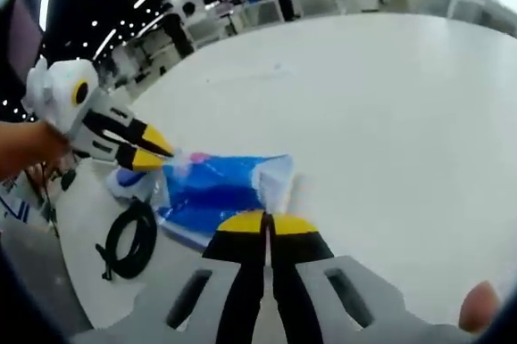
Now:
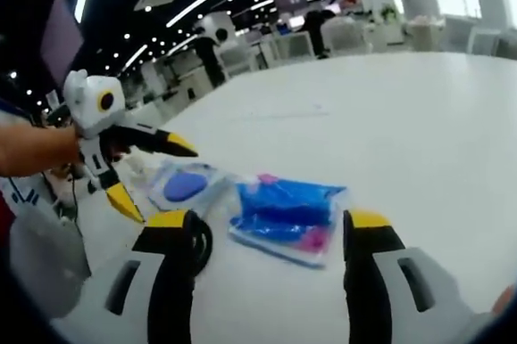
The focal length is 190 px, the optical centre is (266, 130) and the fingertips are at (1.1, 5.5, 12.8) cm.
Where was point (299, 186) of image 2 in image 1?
[230, 163]
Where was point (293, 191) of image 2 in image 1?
[224, 169]
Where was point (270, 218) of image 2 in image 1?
[201, 205]
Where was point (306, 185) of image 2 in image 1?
[239, 161]
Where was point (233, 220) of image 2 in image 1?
[161, 210]
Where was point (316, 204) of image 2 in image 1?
[244, 183]
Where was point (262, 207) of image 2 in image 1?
[190, 192]
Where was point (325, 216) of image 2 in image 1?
[254, 195]
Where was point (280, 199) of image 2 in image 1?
[211, 180]
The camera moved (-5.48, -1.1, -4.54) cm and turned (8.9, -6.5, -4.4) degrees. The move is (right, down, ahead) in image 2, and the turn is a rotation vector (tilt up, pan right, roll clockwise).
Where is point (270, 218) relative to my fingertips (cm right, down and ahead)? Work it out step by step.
Same point in image 1: (201, 205)
Lens distortion: too large to triangulate
Depth: about 20.6 cm
Right of the camera: about 0.4 cm
Down from the camera: about 10.5 cm
Offset = (right, down, depth) - fingertips = (0.4, 10.5, 20.6) - (1.1, 5.5, 12.8) = (-0.7, 5.0, 7.8) cm
Between the fingers? no
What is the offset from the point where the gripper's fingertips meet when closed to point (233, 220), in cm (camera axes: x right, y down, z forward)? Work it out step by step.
Same point in image 1: (161, 210)
Lens distortion: too large to triangulate
Depth: about 21.5 cm
Right of the camera: about -4.1 cm
Down from the camera: about 11.3 cm
Offset = (right, down, depth) - fingertips = (-4.1, 11.3, 21.5) - (1.1, 5.5, 12.8) = (-5.2, 5.8, 8.7) cm
Between the fingers? no
